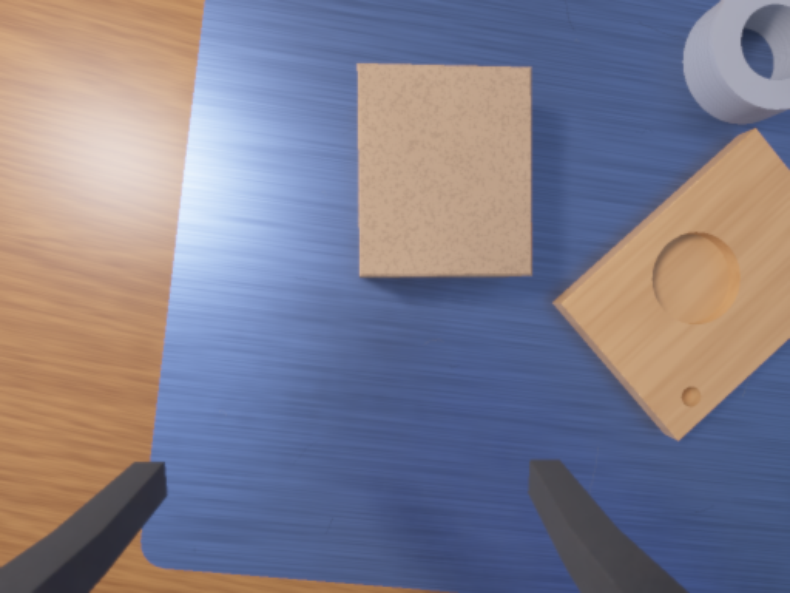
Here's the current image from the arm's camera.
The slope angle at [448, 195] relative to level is 0°.
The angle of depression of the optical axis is 86°.
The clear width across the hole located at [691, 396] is 0.009 m.
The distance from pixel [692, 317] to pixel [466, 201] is 0.123 m.
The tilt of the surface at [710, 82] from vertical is 0°.
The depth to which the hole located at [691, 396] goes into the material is 0.006 m.
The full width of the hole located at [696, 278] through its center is 0.041 m.
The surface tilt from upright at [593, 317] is 90°.
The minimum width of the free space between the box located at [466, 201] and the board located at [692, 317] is 0.024 m.
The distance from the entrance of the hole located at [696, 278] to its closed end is 0.007 m.
